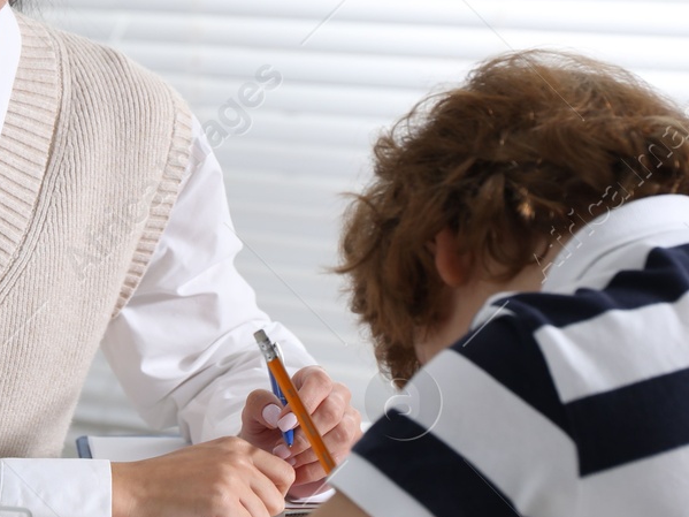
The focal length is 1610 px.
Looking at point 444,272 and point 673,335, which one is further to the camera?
point 444,272

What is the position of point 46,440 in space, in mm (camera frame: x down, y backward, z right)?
(167, -1466, -272)

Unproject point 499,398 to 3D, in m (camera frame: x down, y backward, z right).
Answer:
(0.07, -0.84, 0.08)

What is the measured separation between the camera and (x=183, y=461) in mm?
1266

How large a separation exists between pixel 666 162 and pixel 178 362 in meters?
0.69

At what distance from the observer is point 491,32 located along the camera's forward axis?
246 cm

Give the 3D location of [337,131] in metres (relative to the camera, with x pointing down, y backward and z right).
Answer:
(-0.20, -2.55, -0.01)

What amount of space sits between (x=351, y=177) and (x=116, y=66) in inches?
41.2

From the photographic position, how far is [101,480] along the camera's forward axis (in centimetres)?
122

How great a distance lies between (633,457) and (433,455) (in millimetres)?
100

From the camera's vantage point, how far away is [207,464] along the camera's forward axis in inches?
49.5

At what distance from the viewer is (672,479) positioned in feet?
2.77

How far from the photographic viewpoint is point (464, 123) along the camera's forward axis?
1029mm

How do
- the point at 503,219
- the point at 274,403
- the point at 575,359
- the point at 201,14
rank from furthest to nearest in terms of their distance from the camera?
the point at 201,14 → the point at 274,403 → the point at 503,219 → the point at 575,359

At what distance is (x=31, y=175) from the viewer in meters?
1.42

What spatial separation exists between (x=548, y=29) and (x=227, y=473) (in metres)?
1.34

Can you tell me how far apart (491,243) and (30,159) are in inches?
22.3

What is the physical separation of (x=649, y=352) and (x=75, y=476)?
526mm

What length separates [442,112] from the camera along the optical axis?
41.2 inches

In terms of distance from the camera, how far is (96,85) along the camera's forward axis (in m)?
1.51

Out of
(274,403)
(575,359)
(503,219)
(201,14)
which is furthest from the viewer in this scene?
(201,14)

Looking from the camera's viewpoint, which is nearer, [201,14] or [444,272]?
[444,272]

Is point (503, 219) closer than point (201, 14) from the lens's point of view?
Yes
